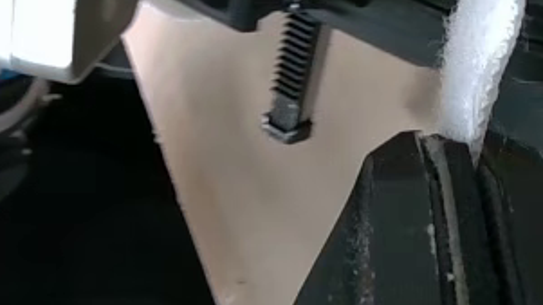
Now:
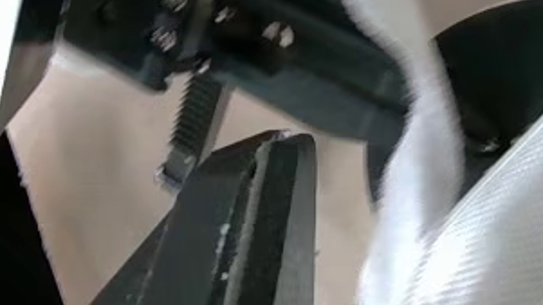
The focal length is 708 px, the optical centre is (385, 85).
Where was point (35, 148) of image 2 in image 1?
[166, 108]
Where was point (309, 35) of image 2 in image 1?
out of view
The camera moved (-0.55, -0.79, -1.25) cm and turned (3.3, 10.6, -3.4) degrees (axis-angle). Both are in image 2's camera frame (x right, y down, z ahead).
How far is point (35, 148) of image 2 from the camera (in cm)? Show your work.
Same point in image 1: (166, 108)
Lens distortion: small
Corrected for the turn = (166, 108) rotated by (-3.3, -10.6, 3.4) degrees = (9, 134)
Disparity in x = 9 - 35 = -26 px
Pixels from centre = 9 - 385 = -376 px
Depth = (focal length × move right - pixels from centre × move ahead) / disparity = (708 × (-0.55) - (-376) × (-1.25)) / (-26) = (-389.4 - 470) / (-26) = -859.4 / (-26) = 33.1 cm
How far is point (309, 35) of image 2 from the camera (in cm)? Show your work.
Same point in image 1: out of view, so can't triangulate
Depth by eye ≈ 16.4 cm
